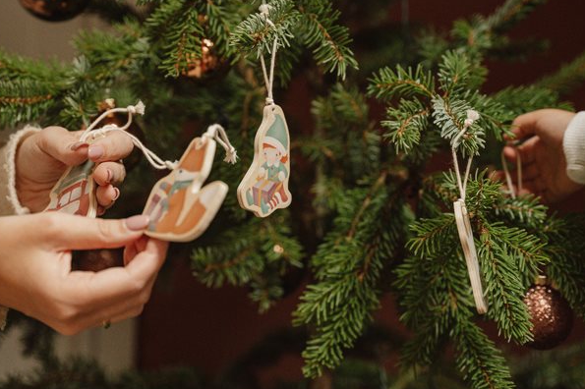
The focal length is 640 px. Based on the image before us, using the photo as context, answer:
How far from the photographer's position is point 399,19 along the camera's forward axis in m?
1.17

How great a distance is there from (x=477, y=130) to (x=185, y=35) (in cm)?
27

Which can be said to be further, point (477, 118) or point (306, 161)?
point (306, 161)

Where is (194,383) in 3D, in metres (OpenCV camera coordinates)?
(-0.14, 0.26, 0.89)

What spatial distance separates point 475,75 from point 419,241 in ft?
0.64

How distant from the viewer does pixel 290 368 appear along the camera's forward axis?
1332mm

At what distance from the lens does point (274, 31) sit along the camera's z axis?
20.5 inches

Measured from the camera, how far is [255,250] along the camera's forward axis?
0.67 m

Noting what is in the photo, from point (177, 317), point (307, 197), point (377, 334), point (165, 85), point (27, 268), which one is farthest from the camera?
point (177, 317)

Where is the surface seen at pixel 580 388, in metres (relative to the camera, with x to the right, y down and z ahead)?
(0.42, 0.29, 0.96)

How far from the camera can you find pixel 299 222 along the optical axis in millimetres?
765

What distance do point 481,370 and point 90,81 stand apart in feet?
1.49

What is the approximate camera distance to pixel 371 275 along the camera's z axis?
63 cm

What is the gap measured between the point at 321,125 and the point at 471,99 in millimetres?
189

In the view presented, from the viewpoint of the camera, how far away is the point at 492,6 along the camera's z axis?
1131 mm

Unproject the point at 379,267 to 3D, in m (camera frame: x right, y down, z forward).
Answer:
(0.09, 0.07, 0.63)

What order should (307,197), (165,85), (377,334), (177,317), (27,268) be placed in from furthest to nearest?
(177,317)
(377,334)
(307,197)
(165,85)
(27,268)

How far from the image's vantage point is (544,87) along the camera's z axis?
0.75 meters

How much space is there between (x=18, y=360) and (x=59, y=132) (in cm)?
85

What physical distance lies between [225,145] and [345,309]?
0.65ft

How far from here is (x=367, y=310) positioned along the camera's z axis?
0.62 m

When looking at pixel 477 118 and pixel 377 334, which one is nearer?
pixel 477 118
